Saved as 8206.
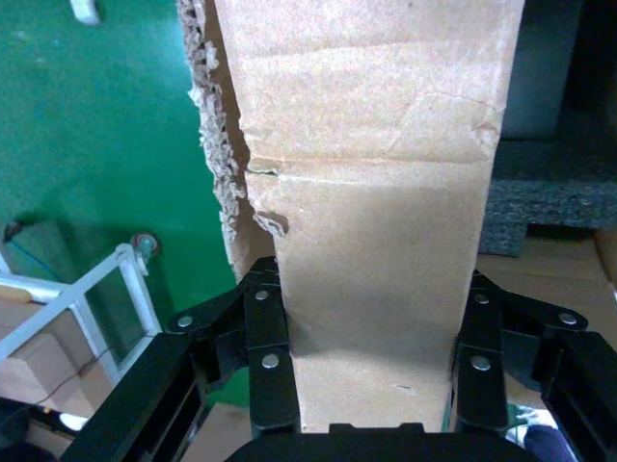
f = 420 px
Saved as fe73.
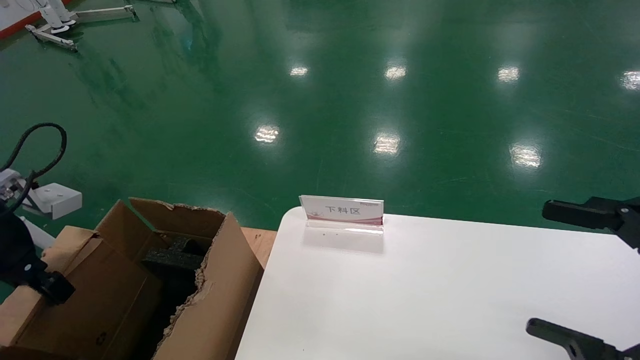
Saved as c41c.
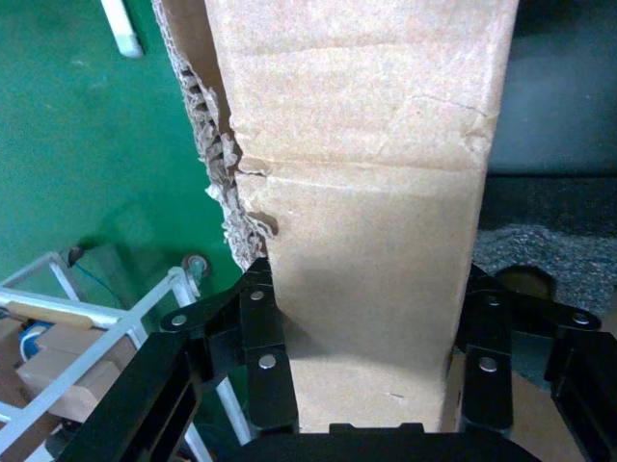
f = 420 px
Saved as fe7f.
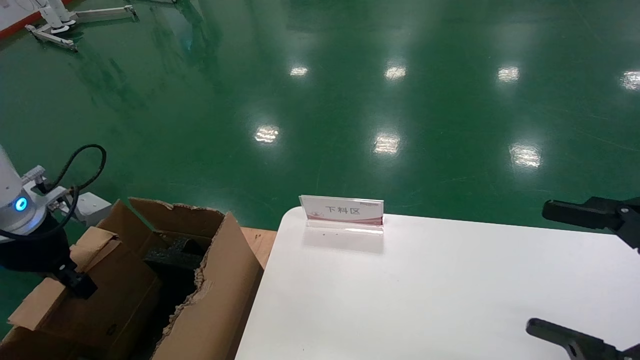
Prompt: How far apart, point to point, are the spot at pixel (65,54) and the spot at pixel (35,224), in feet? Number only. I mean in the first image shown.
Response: 2.7

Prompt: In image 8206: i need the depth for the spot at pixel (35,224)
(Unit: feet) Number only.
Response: 5.8

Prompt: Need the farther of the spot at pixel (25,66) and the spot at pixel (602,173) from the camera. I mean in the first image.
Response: spot at pixel (25,66)

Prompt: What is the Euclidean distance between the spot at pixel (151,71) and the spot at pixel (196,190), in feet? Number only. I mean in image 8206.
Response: 1.2

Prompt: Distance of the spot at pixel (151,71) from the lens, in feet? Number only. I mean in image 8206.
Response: 3.9

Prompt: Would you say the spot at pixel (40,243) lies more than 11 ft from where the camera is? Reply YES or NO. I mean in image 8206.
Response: NO

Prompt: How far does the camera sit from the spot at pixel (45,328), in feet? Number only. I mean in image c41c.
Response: 4.4

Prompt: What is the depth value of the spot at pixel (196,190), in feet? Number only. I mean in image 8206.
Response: 4.5

